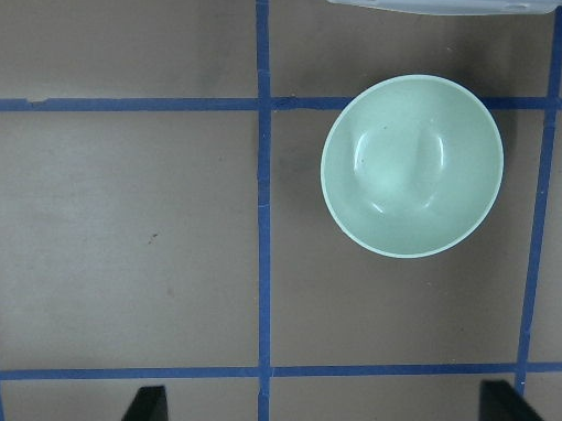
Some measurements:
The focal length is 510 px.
As far as I can tell, the spot at <453, 378> is 19 inches from the camera.
Looking through the camera, the spot at <515, 336> is about 18 inches away.
Relative to the camera, the spot at <254, 365> sits at a depth of 18 inches.
The distance from the camera to the spot at <449, 412> comes out to 19 inches.
Looking through the camera, the spot at <499, 317> is about 18 inches away.
